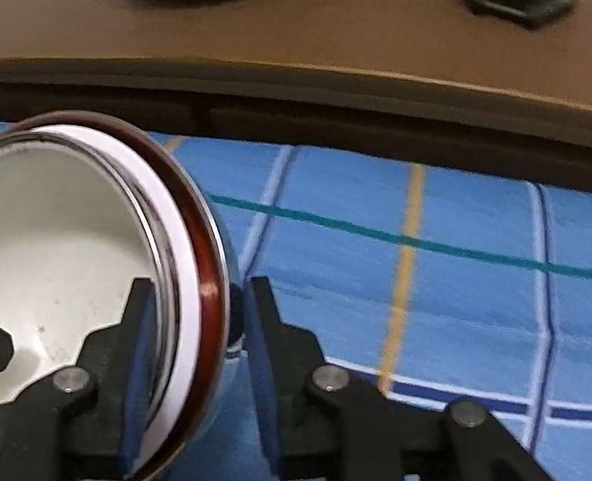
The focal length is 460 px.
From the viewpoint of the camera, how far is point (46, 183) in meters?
0.140

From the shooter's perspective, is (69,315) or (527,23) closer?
(69,315)

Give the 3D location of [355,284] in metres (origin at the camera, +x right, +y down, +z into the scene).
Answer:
(0.031, 0.022, 0.231)

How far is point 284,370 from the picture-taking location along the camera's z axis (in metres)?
0.089

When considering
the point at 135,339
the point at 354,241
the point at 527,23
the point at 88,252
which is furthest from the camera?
the point at 527,23

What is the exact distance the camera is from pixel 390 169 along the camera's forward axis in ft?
0.893

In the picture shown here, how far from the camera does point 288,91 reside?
0.926ft

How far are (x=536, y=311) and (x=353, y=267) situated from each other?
10.3 centimetres

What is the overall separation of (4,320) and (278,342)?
0.397 feet

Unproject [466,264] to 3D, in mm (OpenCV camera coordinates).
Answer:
(91, 15, 233)

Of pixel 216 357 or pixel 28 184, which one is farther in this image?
pixel 28 184

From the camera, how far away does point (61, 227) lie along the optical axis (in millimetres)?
153

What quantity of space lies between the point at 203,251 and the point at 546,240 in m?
0.209

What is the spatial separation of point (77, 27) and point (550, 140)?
1.253 feet

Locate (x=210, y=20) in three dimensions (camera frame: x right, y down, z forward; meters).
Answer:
(-0.060, -0.163, 0.308)

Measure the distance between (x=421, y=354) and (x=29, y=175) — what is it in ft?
0.604

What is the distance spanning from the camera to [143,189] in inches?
4.37

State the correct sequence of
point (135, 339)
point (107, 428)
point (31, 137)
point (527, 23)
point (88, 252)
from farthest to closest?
point (527, 23) > point (88, 252) > point (31, 137) > point (135, 339) > point (107, 428)

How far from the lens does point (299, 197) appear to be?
0.864 feet

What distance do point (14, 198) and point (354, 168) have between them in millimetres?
192

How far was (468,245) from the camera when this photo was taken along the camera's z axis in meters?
0.238

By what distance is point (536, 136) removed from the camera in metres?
0.254
